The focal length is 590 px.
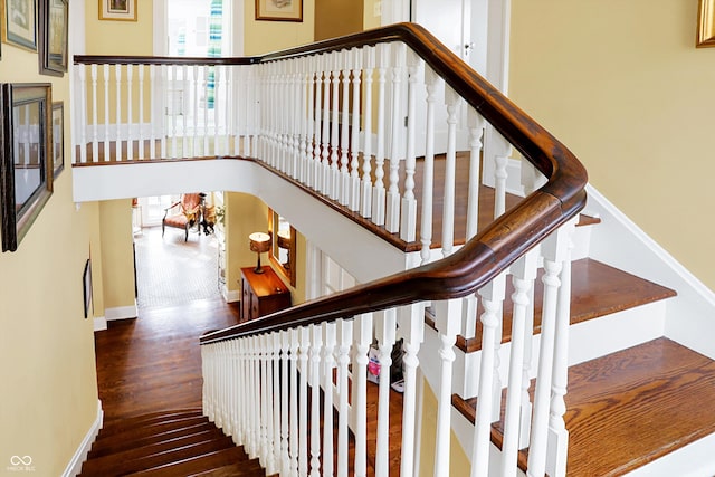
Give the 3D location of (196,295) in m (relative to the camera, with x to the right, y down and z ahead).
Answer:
(-2.52, 0.89, 9.22)

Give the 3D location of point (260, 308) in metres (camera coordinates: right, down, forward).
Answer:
(-1.18, 0.86, 7.18)

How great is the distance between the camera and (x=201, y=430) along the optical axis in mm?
4410

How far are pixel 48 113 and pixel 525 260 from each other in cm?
258

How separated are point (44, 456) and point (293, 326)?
1.86 m

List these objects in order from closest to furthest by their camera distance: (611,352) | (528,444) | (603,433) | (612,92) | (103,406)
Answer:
(528,444), (603,433), (611,352), (612,92), (103,406)

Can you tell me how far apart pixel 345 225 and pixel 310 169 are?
691 millimetres

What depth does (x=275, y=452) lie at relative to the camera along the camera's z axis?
2.75 m

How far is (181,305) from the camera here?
28.7 ft

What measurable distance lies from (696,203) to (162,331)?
6890 mm

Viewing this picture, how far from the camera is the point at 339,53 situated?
284cm

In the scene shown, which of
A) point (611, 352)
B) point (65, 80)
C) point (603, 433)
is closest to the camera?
point (603, 433)

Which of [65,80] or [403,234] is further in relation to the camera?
[65,80]

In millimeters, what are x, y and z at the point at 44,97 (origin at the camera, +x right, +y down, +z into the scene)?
(-1453, -653, 2736)

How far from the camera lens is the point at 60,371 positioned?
11.8 ft

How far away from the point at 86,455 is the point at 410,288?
4071mm

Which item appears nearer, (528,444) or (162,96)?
(528,444)

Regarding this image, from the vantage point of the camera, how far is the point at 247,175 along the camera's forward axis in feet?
16.7

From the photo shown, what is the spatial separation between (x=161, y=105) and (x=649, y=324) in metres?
4.51

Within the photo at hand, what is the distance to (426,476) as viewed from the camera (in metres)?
2.50

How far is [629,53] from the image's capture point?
2.57 meters

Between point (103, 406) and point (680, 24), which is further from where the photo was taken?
point (103, 406)

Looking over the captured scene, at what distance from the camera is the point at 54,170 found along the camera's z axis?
3.39 m
